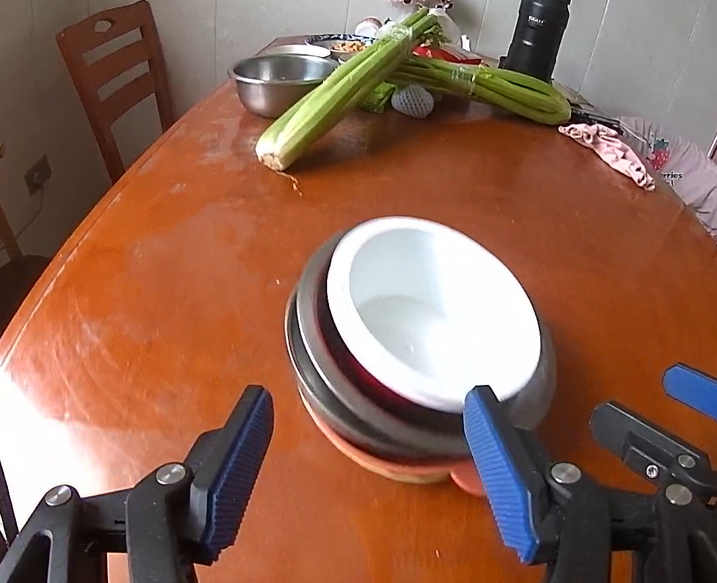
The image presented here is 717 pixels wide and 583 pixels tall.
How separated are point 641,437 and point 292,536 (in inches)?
6.51

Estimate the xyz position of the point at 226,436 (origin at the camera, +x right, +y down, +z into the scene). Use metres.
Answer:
(-0.032, 0.035, 0.091)

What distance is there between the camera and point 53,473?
0.173 meters

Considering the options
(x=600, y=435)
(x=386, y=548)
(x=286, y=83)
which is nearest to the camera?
(x=600, y=435)

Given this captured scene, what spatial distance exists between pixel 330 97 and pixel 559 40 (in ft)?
1.808

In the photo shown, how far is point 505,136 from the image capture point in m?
0.571

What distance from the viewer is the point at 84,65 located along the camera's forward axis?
70.2 centimetres

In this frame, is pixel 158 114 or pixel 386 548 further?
pixel 158 114

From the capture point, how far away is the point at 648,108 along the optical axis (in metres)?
1.095

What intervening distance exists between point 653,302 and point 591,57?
1114 mm

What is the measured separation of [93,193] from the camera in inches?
45.99

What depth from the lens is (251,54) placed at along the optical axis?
1053 mm

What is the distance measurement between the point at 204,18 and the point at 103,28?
12.22 inches

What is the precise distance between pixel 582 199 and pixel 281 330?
0.419 metres

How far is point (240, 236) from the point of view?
33.7cm

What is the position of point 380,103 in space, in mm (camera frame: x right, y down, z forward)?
(31, -281, 563)

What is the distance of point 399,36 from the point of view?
1.600 ft

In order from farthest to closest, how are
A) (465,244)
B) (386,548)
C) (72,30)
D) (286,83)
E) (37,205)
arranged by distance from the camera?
1. (37,205)
2. (72,30)
3. (286,83)
4. (465,244)
5. (386,548)

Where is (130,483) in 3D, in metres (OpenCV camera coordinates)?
(-0.128, 0.107, 0.183)

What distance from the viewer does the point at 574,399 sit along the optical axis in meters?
0.252

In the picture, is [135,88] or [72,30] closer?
[72,30]

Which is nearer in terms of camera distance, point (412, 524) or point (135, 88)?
point (412, 524)

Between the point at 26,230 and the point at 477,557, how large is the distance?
127.1cm
